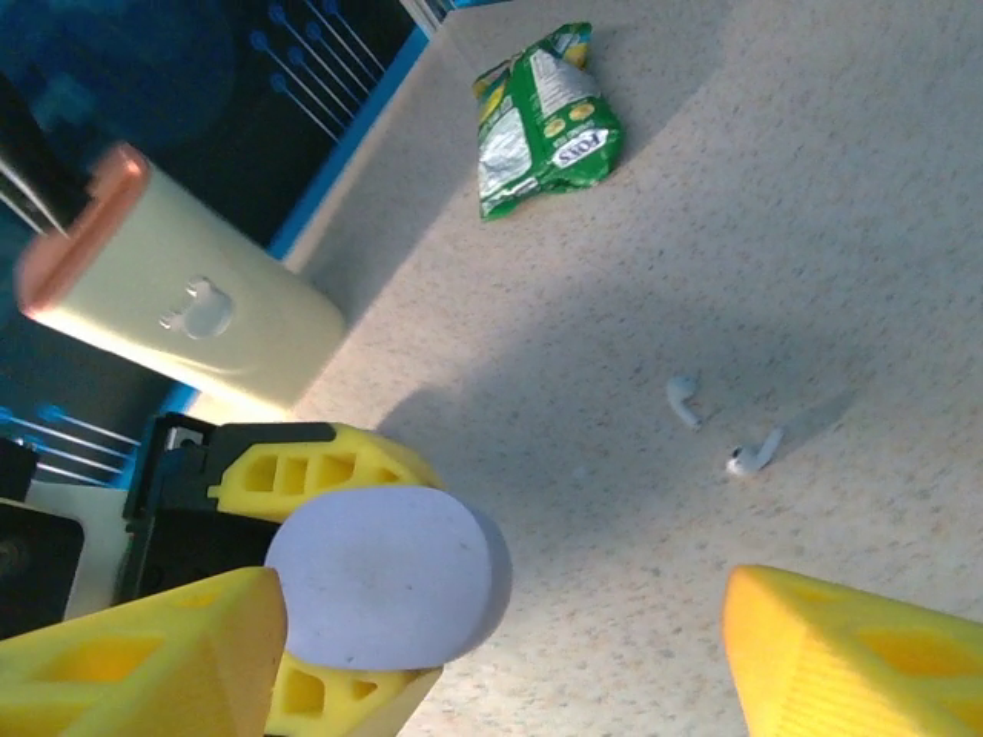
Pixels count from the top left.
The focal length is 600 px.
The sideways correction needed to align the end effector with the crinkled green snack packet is four centimetres right.
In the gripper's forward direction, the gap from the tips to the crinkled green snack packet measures forty-three centimetres.
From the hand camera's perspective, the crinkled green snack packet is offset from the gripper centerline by three centimetres up.
